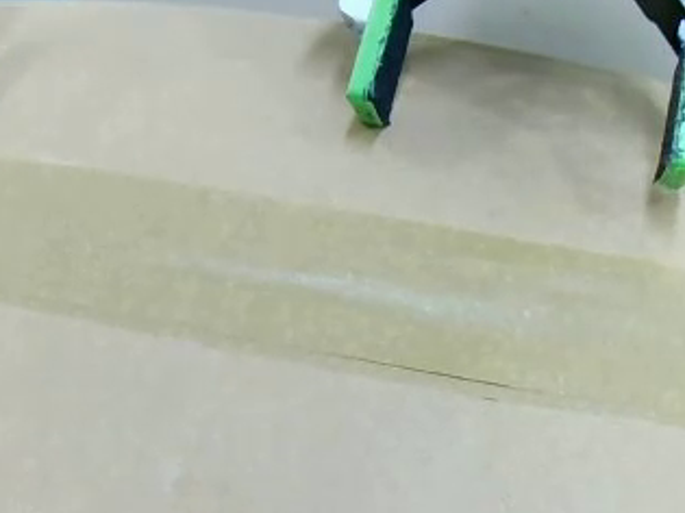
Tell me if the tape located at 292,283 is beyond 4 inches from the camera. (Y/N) Y.
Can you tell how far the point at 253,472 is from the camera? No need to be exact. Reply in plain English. I'd say 6 inches.
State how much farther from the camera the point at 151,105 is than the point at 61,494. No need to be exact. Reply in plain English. by 3 inches
